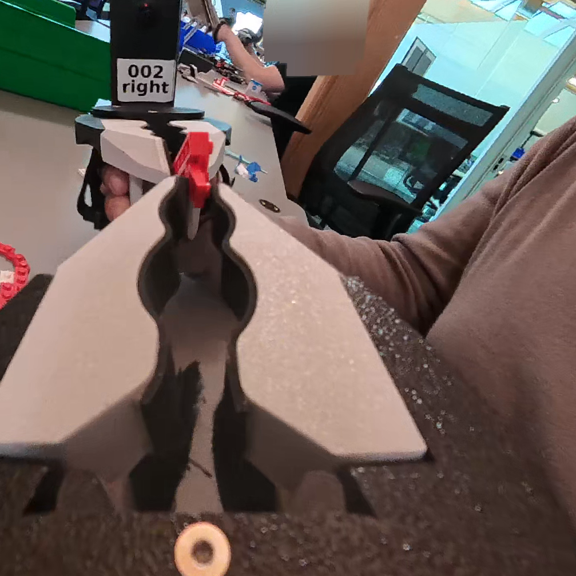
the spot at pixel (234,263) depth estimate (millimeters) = 100
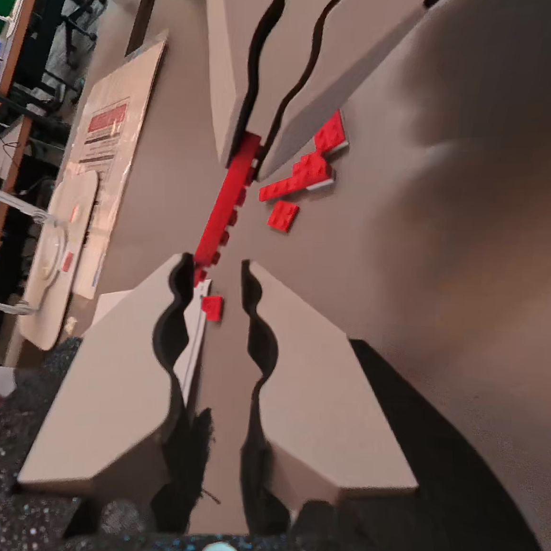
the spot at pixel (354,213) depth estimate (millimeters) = 204
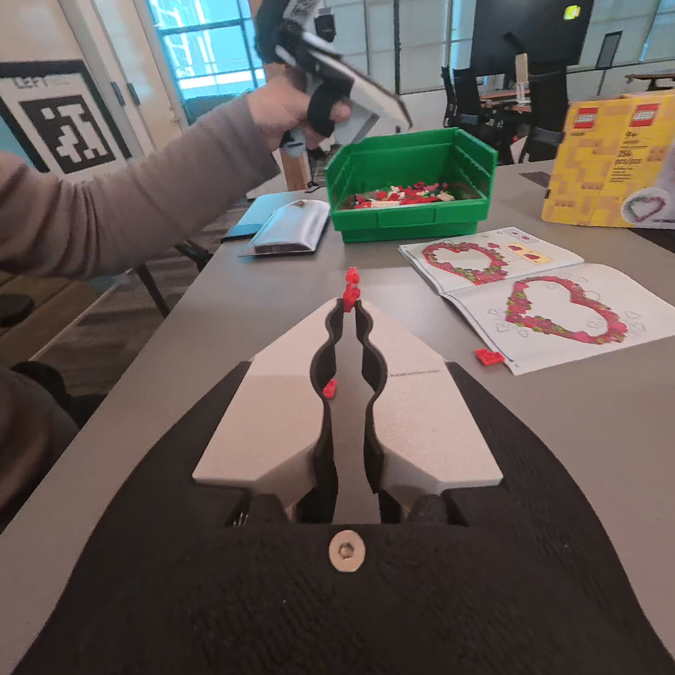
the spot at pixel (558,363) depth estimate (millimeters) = 234
